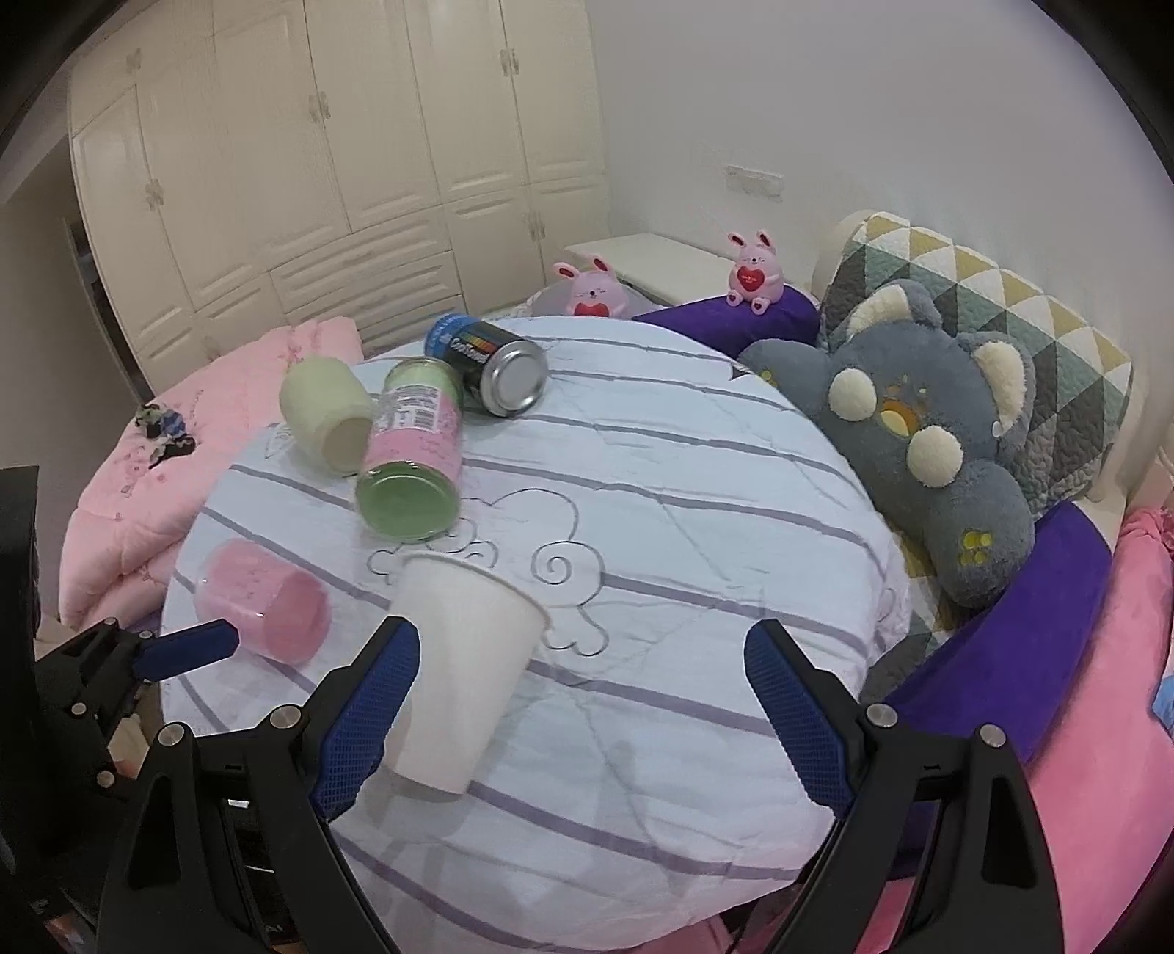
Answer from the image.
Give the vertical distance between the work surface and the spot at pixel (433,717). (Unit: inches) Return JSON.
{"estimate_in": 1.8}

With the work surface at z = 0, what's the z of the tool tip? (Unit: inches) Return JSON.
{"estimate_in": 3.3}

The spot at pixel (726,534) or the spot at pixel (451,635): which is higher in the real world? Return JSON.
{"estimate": "spot at pixel (451,635)"}

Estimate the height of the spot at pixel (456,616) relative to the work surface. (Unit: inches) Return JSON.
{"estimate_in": 2.3}

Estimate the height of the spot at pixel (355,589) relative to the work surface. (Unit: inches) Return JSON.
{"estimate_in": 0.0}

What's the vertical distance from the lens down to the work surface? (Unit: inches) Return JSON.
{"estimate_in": 7.9}

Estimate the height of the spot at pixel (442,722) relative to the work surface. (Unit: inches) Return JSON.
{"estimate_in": 1.7}

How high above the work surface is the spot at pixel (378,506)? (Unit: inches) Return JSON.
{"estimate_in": 1.3}

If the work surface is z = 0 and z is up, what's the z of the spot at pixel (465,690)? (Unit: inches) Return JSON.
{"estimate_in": 1.8}

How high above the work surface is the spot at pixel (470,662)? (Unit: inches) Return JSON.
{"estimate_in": 2.0}

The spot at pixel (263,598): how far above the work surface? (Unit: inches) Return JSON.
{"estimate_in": 1.9}

